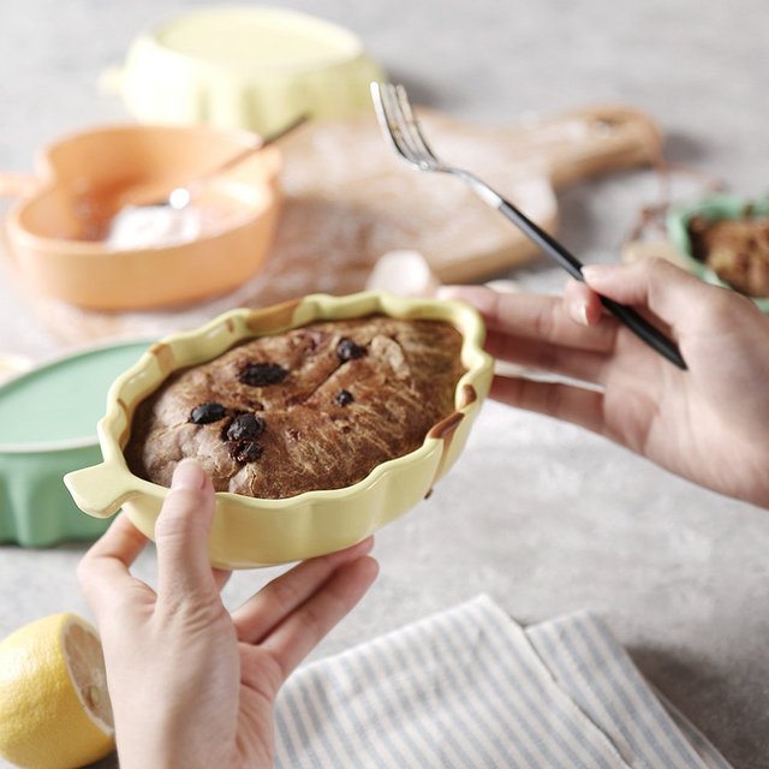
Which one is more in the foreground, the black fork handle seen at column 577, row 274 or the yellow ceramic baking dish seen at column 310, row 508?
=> The yellow ceramic baking dish
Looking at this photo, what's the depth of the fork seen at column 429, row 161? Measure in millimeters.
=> 776 millimeters
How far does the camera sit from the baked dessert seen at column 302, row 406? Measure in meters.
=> 0.648 meters
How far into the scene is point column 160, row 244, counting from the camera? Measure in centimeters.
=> 90.5 centimeters
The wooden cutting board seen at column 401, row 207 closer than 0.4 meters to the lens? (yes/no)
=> No
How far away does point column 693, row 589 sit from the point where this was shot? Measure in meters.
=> 0.745 meters
